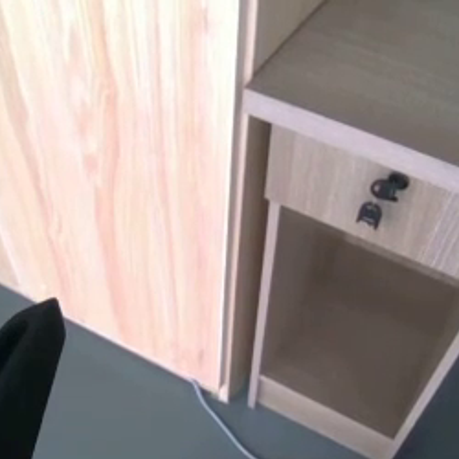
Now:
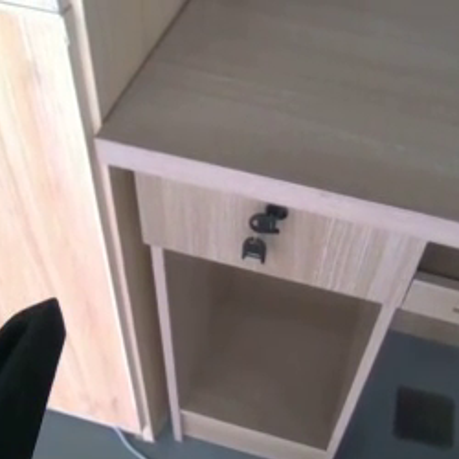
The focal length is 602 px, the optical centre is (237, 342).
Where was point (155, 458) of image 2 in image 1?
[226, 418]
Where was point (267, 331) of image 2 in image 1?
[355, 318]
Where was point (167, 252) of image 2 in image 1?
[284, 210]
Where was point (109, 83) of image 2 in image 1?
[266, 40]
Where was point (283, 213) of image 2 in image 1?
[404, 183]
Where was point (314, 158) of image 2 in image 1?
[445, 134]
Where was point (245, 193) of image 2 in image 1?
[371, 157]
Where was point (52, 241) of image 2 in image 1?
[181, 184]
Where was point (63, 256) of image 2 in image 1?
[188, 200]
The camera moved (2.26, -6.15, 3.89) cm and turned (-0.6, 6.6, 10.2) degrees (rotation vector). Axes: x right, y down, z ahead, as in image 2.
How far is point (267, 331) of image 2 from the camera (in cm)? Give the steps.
In image 1: (355, 318)
Lens distortion: small
Corrected for the turn = (355, 318) rotated by (0.6, -6.6, -10.2) degrees = (278, 298)
Shift in y = 298 - 331 = -33 px
Pixels from centre = 298 - 342 = -44 px
Depth = (focal length × move down - pixels from centre × move ahead) / shift = (602 × (-6.15) - (-44) × 3.89) / (-33) = (-3702.3 - (-171.16)) / (-33) = -3531.14 / (-33) = 107.0 cm
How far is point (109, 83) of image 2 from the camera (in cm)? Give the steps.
In image 1: (266, 40)
Lens distortion: small
Corrected for the turn = (266, 40) rotated by (0.6, -6.6, -10.2) degrees = (142, 36)
Shift in y = 36 - 83 = -47 px
Pixels from centre = 36 - 342 = -306 px
Depth = (focal length × move down - pixels from centre × move ahead) / shift = (602 × (-6.15) - (-306) × 3.89) / (-47) = (-3702.3 - (-1190.34)) / (-47) = -2511.96 / (-47) = 53.4 cm
